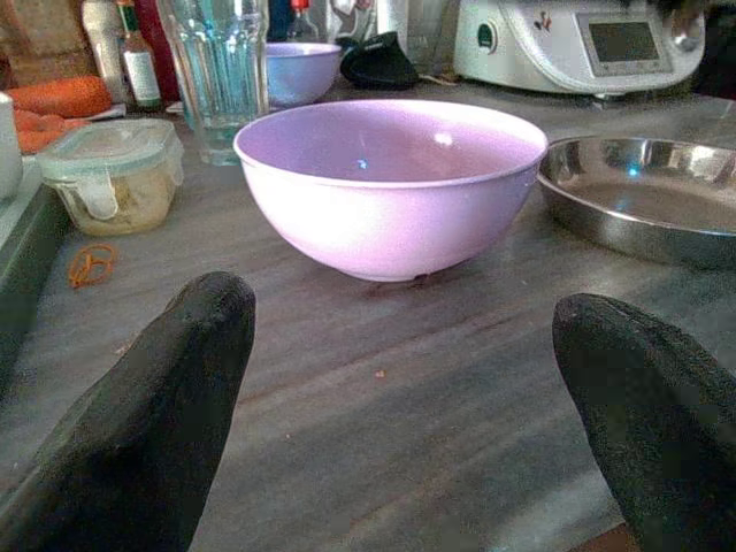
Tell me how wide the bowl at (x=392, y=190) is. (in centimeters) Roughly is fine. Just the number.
12
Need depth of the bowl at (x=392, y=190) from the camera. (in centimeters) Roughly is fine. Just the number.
16
